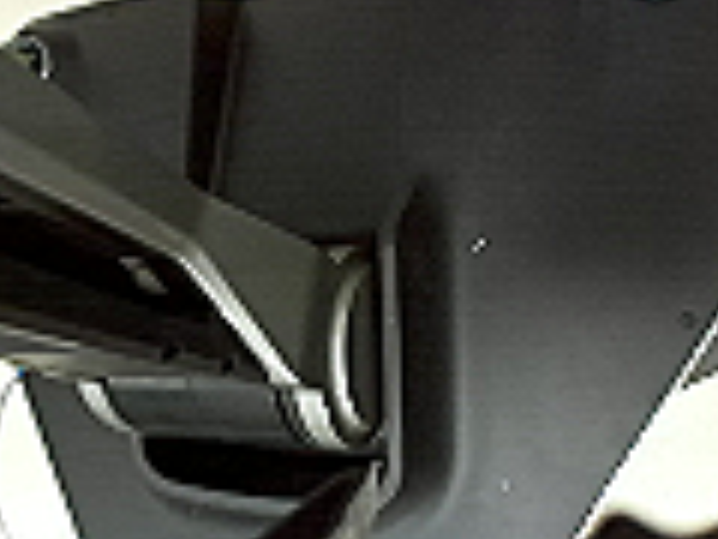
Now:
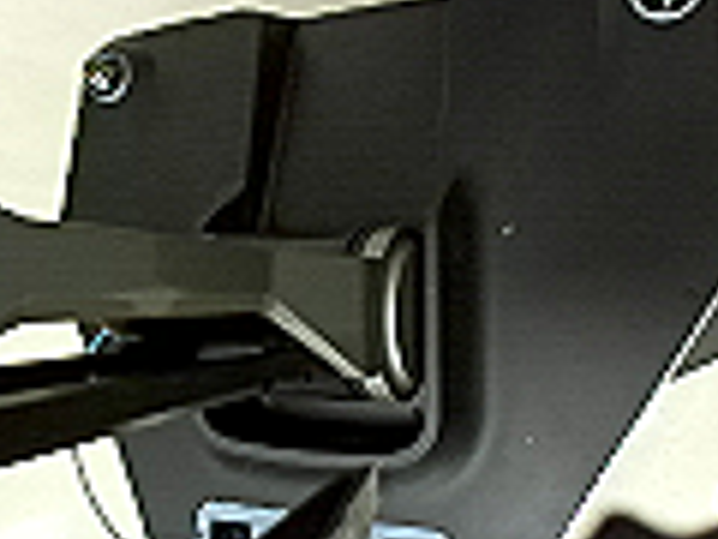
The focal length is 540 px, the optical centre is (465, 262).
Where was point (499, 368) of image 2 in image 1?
[472, 402]
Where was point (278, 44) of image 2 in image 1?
[218, 24]
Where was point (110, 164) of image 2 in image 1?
hidden
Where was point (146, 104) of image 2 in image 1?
[70, 93]
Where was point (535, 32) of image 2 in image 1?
[508, 9]
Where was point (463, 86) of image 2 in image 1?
[426, 74]
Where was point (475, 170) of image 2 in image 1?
[441, 174]
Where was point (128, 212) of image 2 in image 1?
hidden
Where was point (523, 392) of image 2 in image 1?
[499, 429]
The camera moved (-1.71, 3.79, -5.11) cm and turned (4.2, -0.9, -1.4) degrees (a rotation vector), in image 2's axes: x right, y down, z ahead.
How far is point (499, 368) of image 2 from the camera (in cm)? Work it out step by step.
In image 1: (472, 402)
Lens distortion: small
Without the rotation = (472, 402) rotated by (-4.2, 0.9, 1.4) degrees = (477, 445)
Shift in y = 445 - 368 = 77 px
Pixels from centre = 445 - 262 = 183 px
Depth = (focal length × move down - pixels from centre × move ahead) / shift = (540 × 3.79 - 183 × (-5.11)) / 77 = (2046.6 - (-935.13)) / 77 = 2981.73 / 77 = 38.7 cm
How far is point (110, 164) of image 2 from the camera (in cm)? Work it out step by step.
In image 1: hidden, so can't triangulate
Depth by eye ≈ 53.9 cm
